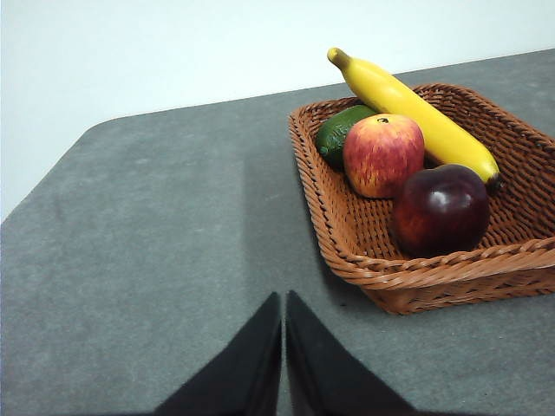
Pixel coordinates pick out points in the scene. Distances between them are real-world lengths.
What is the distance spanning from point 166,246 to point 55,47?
0.48 metres

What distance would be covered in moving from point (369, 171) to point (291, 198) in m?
0.10

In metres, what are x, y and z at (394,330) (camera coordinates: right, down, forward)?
(0.070, 0.078, 0.251)

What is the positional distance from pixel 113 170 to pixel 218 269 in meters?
0.27

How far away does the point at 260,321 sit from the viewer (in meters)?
0.10

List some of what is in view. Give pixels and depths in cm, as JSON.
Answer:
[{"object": "apple", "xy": [382, 156], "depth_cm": 32.0}, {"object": "wicker basket", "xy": [408, 282], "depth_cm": 20.7}]

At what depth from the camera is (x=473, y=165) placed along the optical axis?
331mm

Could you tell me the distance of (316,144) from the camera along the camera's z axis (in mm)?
394

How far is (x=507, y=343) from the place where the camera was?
9.19 inches

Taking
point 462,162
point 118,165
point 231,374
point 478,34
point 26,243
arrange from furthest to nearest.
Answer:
point 478,34, point 118,165, point 26,243, point 462,162, point 231,374

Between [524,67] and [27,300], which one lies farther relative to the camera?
[524,67]

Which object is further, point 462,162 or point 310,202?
point 462,162

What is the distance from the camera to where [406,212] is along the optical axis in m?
0.27

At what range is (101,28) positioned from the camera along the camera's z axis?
24.56 inches

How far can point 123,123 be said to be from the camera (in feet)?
2.25

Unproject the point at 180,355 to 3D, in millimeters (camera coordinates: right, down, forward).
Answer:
(-67, 95, 256)

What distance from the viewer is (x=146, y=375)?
24.7 cm

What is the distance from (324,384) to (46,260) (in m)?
0.37
